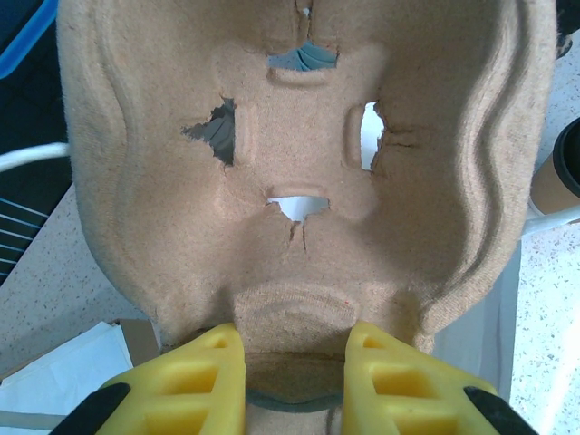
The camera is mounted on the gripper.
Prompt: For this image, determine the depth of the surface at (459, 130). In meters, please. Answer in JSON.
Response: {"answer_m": 0.078}

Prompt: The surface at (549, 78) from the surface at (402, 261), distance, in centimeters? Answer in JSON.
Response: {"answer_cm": 5.3}

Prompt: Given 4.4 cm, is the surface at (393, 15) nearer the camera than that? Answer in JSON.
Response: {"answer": false}

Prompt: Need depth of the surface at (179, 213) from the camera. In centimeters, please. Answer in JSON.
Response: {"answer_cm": 9.6}

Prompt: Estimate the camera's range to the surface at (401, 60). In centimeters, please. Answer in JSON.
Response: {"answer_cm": 9.4}

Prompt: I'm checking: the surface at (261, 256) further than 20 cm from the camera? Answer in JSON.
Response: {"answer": false}

